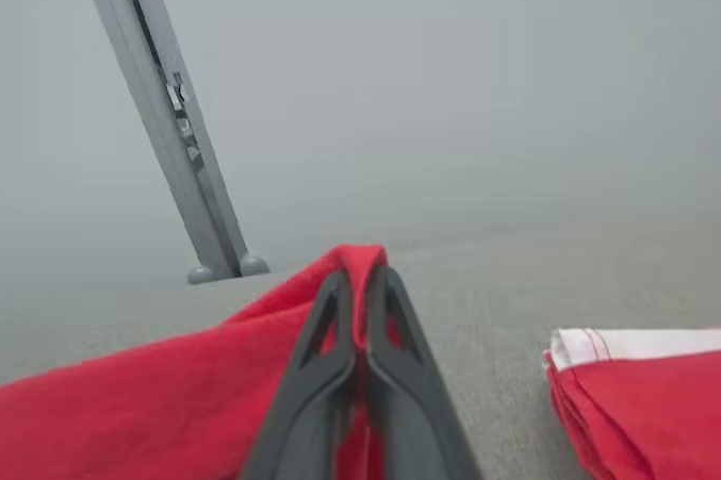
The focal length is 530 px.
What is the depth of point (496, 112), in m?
0.625
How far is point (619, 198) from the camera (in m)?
0.665
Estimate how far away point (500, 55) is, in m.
0.593
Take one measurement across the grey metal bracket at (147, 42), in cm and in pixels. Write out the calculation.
Actual size ≈ 7.5 cm
Endpoints: (115, 54), (174, 33)
Size in the image = √((174 − 115)² + (54 − 33)²) = 63 px
